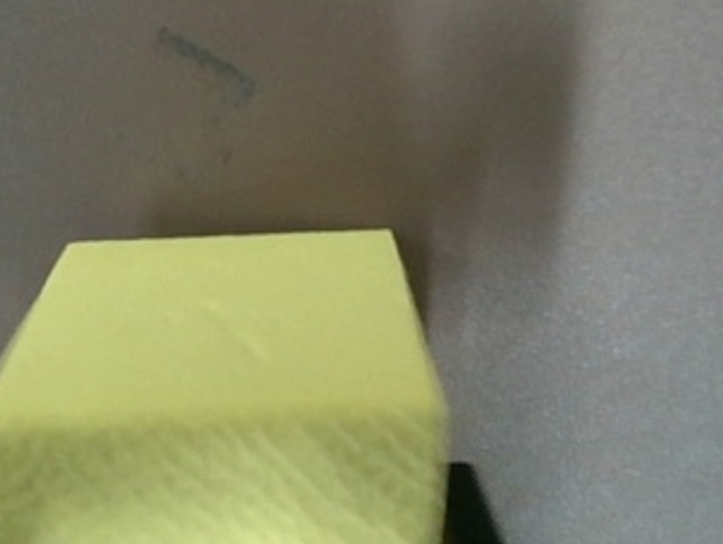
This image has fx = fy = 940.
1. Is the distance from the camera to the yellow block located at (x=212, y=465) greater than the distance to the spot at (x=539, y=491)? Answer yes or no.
no
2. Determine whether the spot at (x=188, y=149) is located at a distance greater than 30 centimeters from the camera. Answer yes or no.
no
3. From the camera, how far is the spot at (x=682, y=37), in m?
around 0.157 meters
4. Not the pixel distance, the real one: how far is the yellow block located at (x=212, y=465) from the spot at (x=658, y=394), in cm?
around 9.8 centimeters
